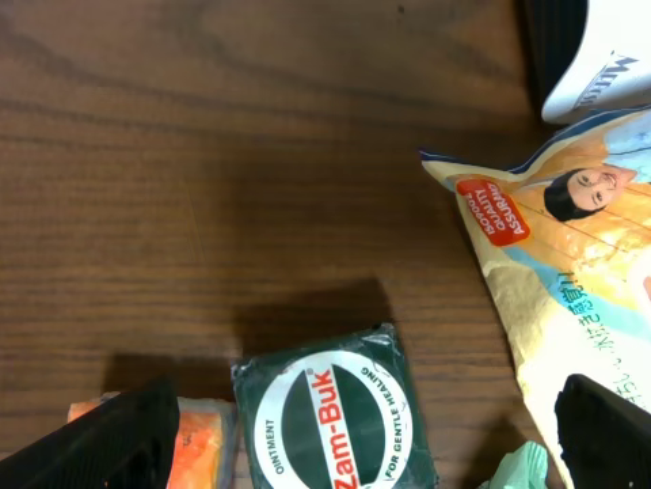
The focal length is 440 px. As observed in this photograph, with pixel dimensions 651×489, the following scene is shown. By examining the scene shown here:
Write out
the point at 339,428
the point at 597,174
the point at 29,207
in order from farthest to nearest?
the point at 29,207, the point at 339,428, the point at 597,174

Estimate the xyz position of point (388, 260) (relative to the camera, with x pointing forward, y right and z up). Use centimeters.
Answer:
(18.8, 2.8, -0.7)

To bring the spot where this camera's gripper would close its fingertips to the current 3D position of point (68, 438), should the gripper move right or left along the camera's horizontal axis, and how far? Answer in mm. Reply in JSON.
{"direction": "left", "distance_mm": 48}

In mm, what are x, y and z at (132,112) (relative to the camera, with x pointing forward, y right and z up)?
(197, -83, 57)

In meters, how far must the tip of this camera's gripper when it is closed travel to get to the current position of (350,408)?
0.065

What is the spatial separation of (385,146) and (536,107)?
0.075 metres

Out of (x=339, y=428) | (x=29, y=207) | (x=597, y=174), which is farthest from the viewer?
(x=29, y=207)

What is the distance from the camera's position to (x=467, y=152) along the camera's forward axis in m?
0.196

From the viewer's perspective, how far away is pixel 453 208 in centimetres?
19.2

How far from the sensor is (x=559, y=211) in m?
0.135

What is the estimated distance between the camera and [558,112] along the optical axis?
0.182 metres

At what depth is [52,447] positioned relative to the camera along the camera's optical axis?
0.071 meters

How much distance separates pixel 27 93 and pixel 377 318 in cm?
17.7

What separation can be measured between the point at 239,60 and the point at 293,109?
0.033m

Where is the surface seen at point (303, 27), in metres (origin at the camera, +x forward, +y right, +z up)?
(0.204, -0.010, 0.100)

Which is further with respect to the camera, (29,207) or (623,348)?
(29,207)

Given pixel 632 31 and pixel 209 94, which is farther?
pixel 209 94

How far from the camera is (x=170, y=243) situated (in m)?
0.189

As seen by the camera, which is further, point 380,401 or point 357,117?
point 357,117

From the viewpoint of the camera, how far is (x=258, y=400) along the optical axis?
0.156 meters

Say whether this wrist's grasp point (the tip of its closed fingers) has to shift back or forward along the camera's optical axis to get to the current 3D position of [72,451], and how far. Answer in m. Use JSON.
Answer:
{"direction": "back", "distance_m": 0.024}

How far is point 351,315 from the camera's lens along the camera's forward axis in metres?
0.185

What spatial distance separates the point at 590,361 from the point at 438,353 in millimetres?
58

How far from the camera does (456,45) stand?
20.4 centimetres

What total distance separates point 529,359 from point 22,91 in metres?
0.236

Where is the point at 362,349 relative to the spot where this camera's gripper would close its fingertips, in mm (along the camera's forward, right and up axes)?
(62, 6, -4)

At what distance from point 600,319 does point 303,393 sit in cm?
10.5
